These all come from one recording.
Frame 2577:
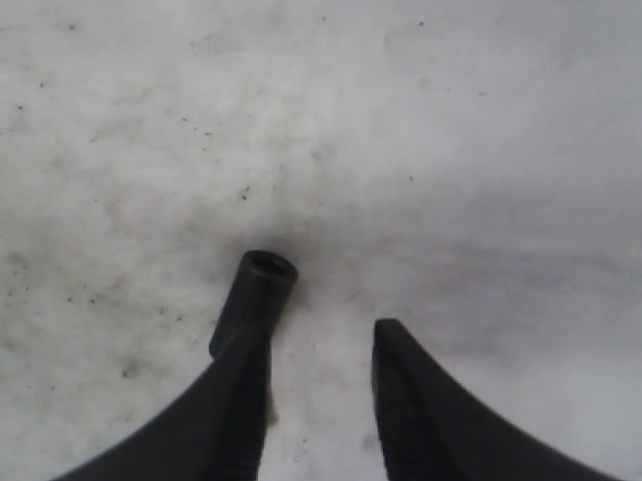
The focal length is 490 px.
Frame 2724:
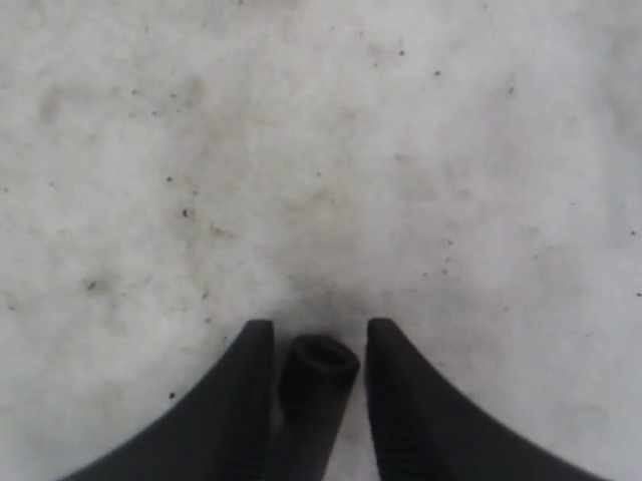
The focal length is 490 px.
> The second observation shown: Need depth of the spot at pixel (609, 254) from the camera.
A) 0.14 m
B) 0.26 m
A) 0.14 m
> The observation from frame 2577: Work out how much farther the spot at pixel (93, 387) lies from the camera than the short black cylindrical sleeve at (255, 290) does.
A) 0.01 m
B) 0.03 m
B) 0.03 m
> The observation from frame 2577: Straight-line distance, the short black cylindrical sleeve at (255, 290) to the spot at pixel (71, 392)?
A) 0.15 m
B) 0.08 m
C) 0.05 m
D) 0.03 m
B) 0.08 m
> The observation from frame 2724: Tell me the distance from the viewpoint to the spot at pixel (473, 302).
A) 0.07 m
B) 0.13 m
B) 0.13 m
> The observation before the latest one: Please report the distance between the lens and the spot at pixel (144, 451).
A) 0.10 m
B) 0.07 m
B) 0.07 m
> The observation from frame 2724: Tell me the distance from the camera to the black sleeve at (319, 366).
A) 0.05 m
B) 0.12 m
B) 0.12 m
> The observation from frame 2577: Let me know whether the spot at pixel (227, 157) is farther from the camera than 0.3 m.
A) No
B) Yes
A) No
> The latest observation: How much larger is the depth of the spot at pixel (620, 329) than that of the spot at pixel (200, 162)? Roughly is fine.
0.02 m
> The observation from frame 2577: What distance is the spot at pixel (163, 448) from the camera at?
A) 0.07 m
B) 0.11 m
A) 0.07 m
